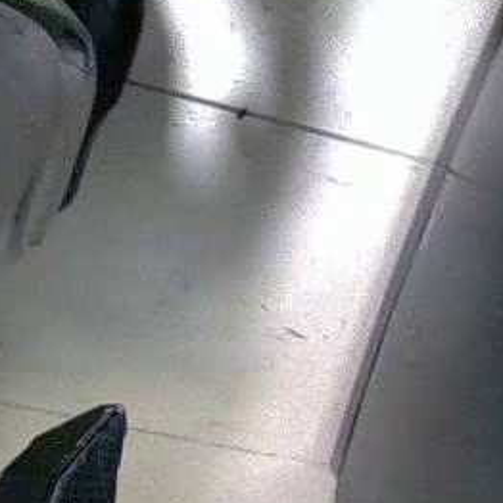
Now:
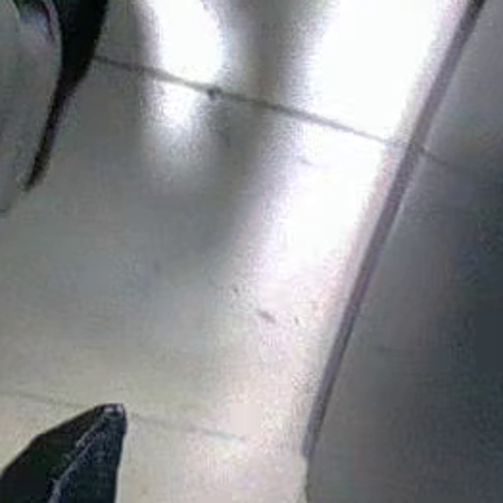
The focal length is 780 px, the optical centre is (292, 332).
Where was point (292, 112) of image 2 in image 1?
[320, 131]
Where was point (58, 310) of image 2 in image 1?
[90, 327]
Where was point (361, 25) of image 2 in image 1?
[388, 44]
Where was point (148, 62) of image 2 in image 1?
[177, 83]
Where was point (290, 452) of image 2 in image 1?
[319, 467]
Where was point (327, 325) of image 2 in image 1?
[355, 341]
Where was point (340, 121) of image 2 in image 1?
[368, 140]
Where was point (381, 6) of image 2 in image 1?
[407, 25]
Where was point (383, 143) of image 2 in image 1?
[411, 161]
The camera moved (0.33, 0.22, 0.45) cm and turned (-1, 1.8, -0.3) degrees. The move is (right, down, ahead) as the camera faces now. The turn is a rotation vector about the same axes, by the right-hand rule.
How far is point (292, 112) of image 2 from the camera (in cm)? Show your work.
In image 1: (320, 131)
Lens distortion: small
Corrected for the turn = (320, 131) rotated by (1, -1.8, 0.3) degrees = (297, 117)
Disparity in x = 297 - 292 = 5 px, too small to triangulate
Depth: about 60.4 cm
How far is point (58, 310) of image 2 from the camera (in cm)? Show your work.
In image 1: (90, 327)
Lens distortion: small
Corrected for the turn = (90, 327) rotated by (1, -1.8, 0.3) degrees = (64, 312)
Disparity in x = 64 - 58 = 6 px, too small to triangulate
Depth: about 63.7 cm
